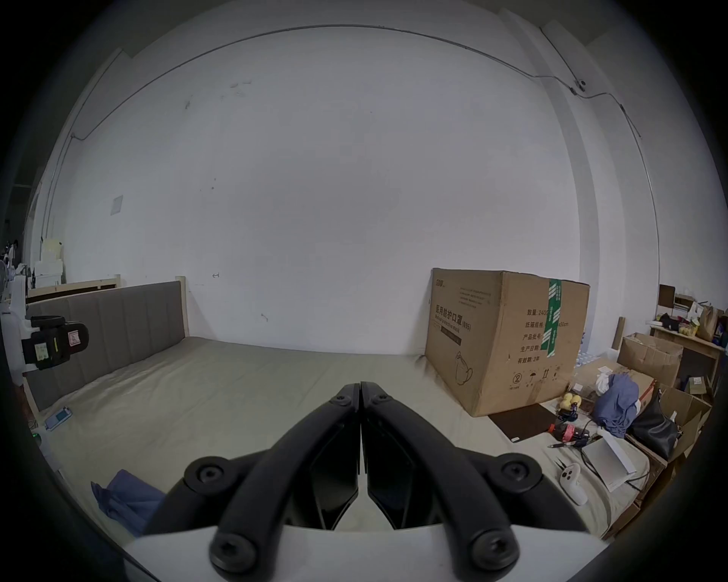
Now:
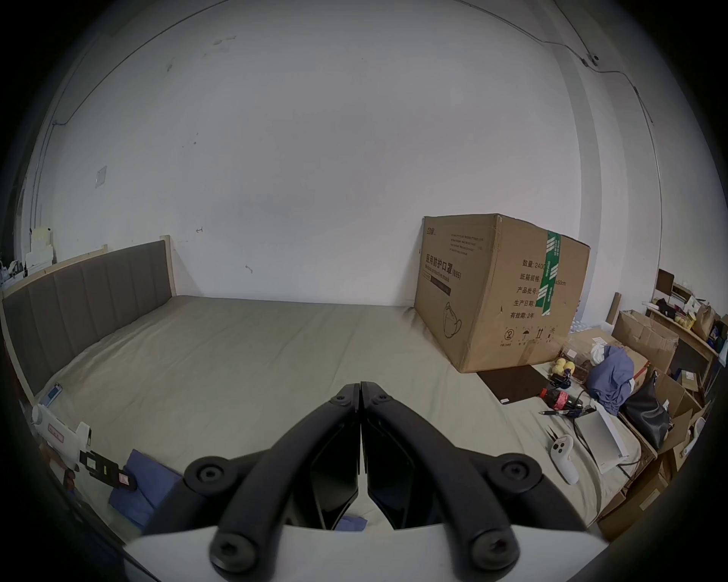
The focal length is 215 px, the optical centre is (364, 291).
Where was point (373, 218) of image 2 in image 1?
[385, 271]
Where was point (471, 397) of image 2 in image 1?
[483, 439]
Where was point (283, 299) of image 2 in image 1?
[297, 347]
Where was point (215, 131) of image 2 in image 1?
[233, 179]
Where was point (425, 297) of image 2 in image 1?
[436, 345]
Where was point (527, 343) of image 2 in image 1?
[535, 384]
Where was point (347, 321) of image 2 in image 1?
[362, 371]
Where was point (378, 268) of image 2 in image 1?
[390, 319]
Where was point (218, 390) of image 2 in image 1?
[243, 437]
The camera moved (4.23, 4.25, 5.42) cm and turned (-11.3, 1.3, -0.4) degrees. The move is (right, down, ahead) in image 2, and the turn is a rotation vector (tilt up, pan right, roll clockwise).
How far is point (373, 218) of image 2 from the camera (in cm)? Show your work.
In image 1: (385, 271)
Lens distortion: small
Without the rotation = (385, 271) rotated by (11.3, -1.3, 0.4) degrees = (381, 227)
Shift in y = 227 - 218 = 9 px, too small to triangulate
Depth by eye ≈ 105.3 cm
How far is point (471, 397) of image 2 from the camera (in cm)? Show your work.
In image 1: (483, 439)
Lens distortion: too large to triangulate
Depth by eye ≈ 51.2 cm
